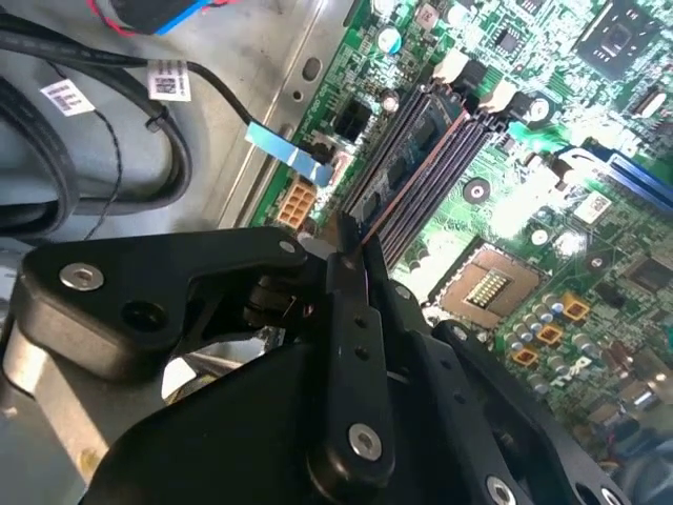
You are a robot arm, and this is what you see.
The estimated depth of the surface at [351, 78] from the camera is 15.7 centimeters.
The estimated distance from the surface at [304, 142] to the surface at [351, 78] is 3.1 centimeters.
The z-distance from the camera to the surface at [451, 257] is 19.8 centimeters.
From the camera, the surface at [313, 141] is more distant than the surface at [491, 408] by 7.0 centimeters.
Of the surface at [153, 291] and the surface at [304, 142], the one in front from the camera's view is the surface at [153, 291].
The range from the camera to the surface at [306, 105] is 17.0 centimeters.
